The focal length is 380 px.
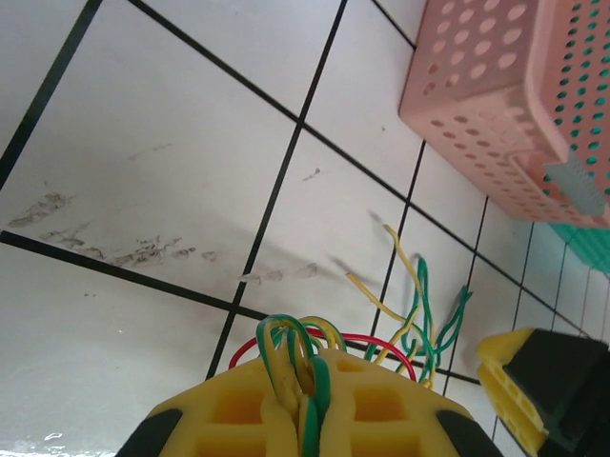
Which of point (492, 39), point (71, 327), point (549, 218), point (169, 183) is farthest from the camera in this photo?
point (549, 218)

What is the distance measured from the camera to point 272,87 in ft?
0.610

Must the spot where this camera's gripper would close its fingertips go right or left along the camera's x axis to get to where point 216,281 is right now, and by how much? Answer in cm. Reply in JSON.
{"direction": "left", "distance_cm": 4.0}

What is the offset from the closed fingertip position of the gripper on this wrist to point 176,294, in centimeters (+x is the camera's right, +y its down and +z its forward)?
(-5.5, -0.7, 6.5)

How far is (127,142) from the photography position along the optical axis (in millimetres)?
146

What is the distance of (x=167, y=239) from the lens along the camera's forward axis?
156mm

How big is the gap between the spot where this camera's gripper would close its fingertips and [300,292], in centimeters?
10.6

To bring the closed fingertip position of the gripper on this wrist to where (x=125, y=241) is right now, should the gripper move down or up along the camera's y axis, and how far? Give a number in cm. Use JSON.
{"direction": "up", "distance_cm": 3.0}

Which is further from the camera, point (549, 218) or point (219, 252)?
point (549, 218)

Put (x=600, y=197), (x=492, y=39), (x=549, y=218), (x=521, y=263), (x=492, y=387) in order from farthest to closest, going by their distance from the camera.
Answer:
(x=521, y=263) > (x=549, y=218) > (x=492, y=387) > (x=600, y=197) > (x=492, y=39)

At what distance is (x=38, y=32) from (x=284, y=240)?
12.7cm

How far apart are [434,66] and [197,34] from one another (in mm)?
146

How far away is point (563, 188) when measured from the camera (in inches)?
9.21

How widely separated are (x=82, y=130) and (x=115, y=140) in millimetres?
11

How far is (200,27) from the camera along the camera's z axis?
163 mm

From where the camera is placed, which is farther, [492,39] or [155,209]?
[492,39]

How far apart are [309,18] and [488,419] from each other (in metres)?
0.352

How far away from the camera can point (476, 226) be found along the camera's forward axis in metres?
0.312

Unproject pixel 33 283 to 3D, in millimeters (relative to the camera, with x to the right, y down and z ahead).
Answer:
(-92, 18, 128)

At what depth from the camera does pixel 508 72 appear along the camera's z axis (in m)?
0.184

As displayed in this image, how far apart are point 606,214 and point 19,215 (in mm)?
336

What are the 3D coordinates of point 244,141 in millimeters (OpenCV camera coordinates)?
(-28, -42, 177)

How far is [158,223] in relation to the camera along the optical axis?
0.505ft

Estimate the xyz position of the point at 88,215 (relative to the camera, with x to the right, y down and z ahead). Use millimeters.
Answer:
(-79, -6, 138)

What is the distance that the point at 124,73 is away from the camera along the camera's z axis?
0.474ft

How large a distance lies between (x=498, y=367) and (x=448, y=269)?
0.258 feet
